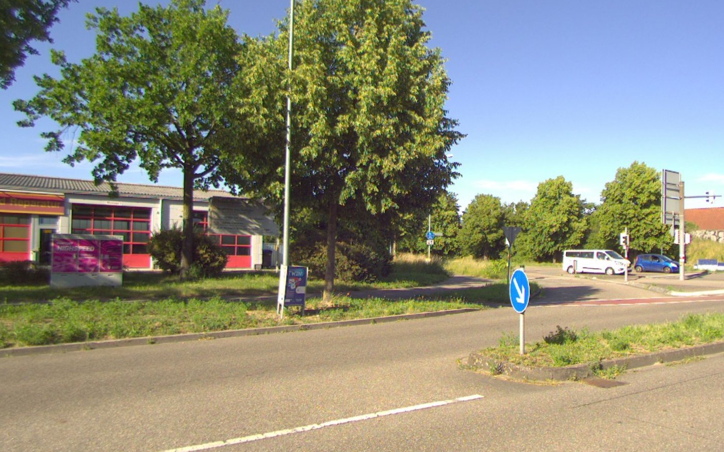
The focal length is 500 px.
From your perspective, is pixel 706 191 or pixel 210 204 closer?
pixel 210 204

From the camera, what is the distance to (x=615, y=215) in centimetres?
5948

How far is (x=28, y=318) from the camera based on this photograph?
9666 millimetres

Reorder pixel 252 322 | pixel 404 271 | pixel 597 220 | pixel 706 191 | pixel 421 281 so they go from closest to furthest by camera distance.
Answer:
pixel 252 322 → pixel 421 281 → pixel 404 271 → pixel 706 191 → pixel 597 220

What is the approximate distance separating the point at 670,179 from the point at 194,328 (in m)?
33.0

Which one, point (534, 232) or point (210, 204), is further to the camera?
point (534, 232)

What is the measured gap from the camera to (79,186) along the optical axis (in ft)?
91.0

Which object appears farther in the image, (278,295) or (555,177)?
(555,177)

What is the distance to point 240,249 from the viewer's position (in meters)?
32.7

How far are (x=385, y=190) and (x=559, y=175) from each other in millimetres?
60343

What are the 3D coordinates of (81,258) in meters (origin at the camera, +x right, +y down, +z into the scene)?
(-9.01, 1.02, 16.54)

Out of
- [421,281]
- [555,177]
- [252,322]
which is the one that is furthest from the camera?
[555,177]

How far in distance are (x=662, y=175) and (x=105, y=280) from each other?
3222 centimetres

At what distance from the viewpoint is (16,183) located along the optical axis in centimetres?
2635

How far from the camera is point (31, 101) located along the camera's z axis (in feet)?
56.6

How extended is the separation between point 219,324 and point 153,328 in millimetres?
1201

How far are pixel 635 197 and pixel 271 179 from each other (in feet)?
192

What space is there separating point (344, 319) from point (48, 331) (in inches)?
227

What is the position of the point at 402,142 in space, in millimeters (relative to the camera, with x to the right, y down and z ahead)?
(970, -1889, 11951)

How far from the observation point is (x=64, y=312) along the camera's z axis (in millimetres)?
9729

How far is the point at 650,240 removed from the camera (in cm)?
5792

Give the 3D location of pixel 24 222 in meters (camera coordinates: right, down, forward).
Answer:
(-17.45, -0.17, 26.83)

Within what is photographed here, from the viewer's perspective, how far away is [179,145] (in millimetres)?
23042
